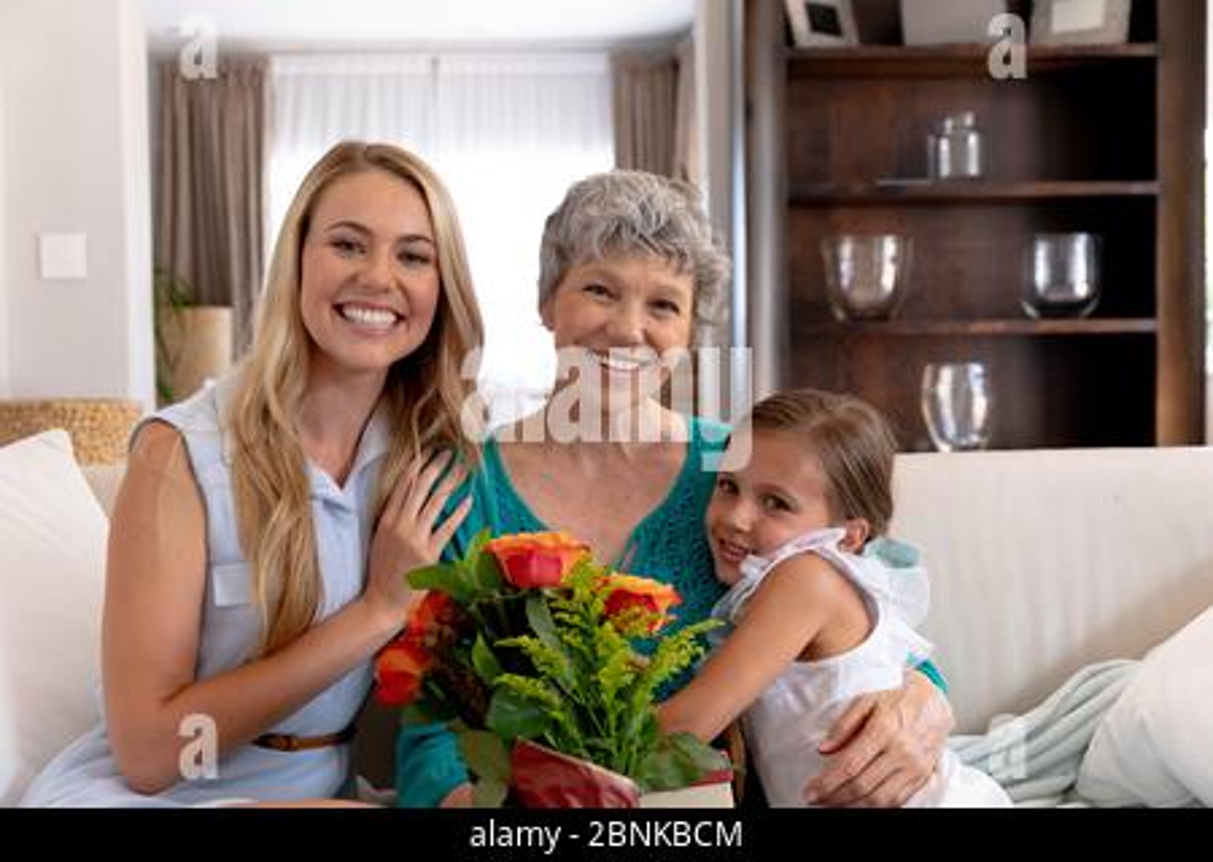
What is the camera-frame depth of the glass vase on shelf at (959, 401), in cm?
248.6
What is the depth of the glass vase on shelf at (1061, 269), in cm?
280.7
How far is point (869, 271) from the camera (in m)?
2.746
